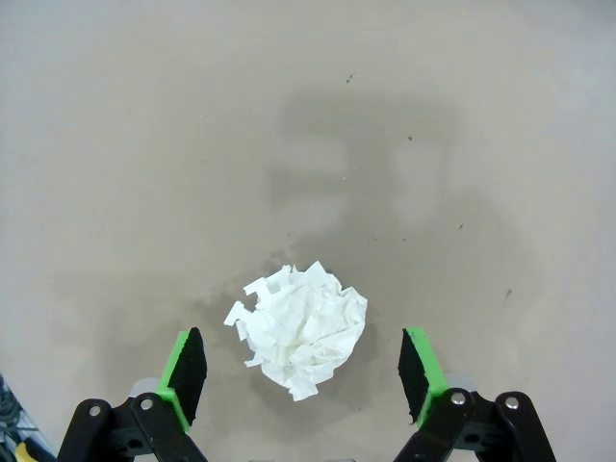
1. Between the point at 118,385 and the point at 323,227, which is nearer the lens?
Looks like the point at 323,227.
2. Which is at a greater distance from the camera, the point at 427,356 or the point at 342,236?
That's the point at 342,236.
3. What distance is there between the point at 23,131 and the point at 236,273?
Roughly 174 mm in a straight line.
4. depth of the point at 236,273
The point at 236,273 sits about 164 mm away.
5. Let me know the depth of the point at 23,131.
It's roughly 166 mm from the lens.
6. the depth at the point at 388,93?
The point at 388,93 sits about 141 mm away.
